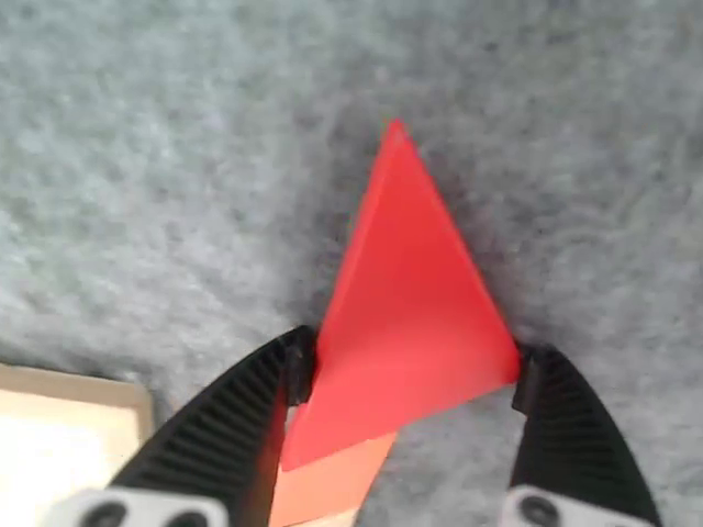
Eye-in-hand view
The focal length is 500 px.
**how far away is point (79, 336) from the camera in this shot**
4.9 in

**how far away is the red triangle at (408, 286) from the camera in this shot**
4.1 in

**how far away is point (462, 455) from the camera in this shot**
5.6 in

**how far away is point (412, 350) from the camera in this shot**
4.4 in

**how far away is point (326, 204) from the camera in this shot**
4.0 in

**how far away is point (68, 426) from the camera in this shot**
5.2 in

